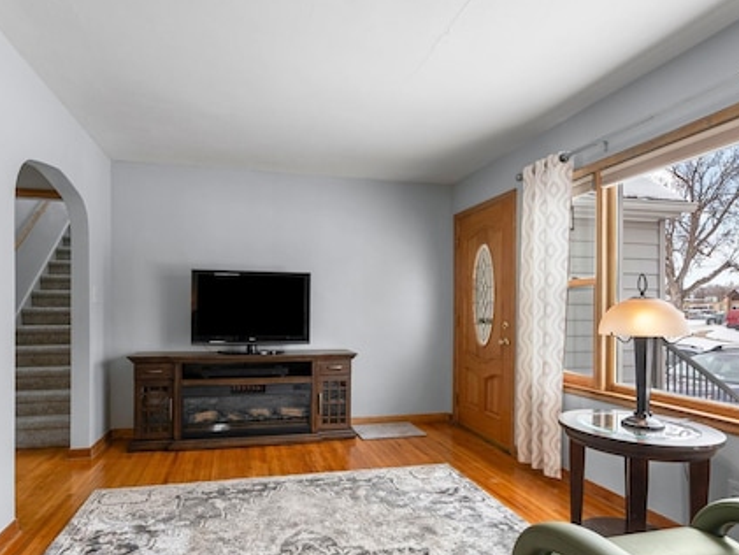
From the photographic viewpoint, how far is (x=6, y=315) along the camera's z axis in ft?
6.94

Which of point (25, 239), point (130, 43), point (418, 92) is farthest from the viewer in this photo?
point (25, 239)

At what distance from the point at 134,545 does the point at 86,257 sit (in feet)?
7.40

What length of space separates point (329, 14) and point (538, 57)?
44.2 inches

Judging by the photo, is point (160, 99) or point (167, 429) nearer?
point (160, 99)

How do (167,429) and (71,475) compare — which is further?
(167,429)

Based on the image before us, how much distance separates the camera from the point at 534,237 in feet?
10.9

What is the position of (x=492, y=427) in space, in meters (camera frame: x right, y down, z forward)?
(1.06, 1.33, 3.98)

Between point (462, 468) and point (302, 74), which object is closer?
point (302, 74)

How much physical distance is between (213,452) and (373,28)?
3191mm

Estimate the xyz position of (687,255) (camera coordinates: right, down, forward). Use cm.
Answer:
(174, -11, 264)

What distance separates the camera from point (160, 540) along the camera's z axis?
2110mm

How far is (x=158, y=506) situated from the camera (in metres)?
2.48

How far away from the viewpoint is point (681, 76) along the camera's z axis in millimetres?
2475

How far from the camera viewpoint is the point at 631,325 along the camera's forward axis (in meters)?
2.15

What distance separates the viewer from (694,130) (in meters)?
2.41

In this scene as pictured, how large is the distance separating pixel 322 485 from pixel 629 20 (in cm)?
298

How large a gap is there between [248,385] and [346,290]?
1366mm

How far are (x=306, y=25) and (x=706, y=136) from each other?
201 cm

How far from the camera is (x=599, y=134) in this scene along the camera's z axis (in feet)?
9.79

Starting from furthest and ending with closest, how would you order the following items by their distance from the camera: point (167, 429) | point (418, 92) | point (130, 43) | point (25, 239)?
point (25, 239)
point (167, 429)
point (418, 92)
point (130, 43)

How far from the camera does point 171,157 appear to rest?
3998 millimetres

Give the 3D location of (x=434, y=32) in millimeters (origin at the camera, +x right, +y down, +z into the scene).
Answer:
(297, -1153, 2276)
